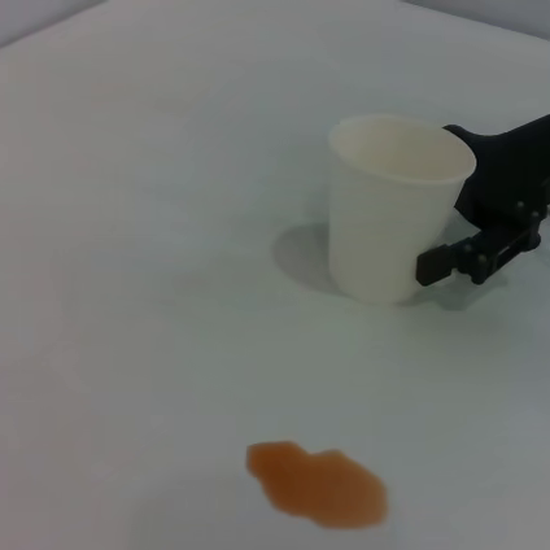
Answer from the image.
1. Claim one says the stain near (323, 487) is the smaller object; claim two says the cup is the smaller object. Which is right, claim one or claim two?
Claim one.
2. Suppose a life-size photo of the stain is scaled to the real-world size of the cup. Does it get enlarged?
Yes.
